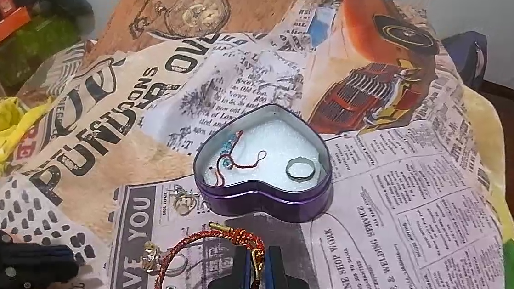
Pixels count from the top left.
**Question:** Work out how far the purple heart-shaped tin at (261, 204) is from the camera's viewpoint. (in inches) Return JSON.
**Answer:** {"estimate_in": 8.0}

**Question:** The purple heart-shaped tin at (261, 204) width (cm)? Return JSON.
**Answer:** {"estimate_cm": 10.2}

